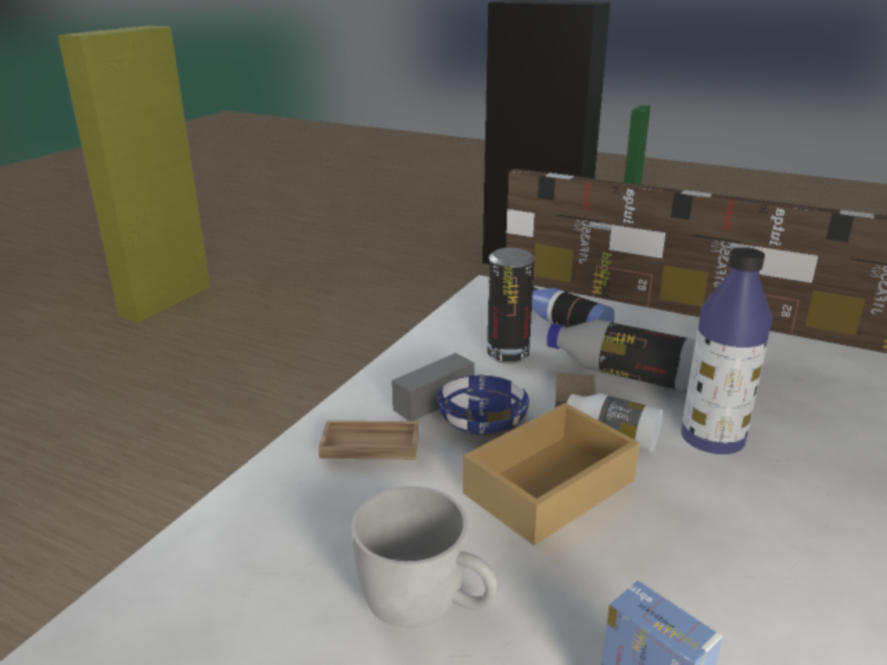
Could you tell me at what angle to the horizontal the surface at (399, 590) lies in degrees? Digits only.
87
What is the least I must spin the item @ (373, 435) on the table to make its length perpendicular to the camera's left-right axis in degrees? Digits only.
88
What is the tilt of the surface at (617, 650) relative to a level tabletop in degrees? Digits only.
90
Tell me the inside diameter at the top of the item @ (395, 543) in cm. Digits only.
8
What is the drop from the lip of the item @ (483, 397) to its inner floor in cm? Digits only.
3
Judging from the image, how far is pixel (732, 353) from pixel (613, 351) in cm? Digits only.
18
